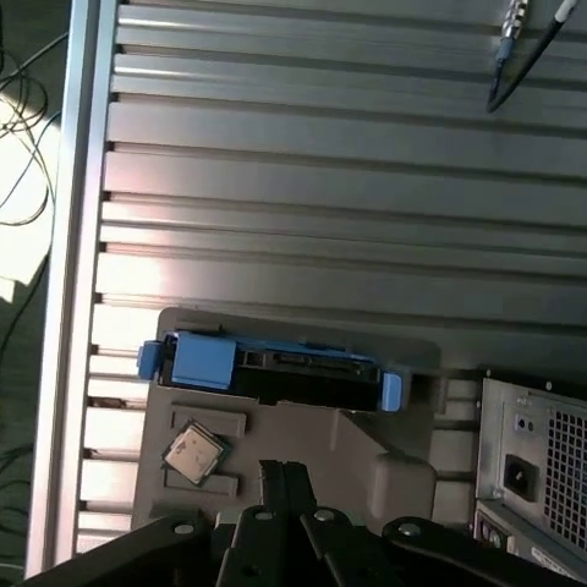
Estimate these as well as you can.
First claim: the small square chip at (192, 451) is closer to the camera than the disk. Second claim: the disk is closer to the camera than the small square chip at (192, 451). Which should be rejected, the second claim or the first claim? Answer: the first claim
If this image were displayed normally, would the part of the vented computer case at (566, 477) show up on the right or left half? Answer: right
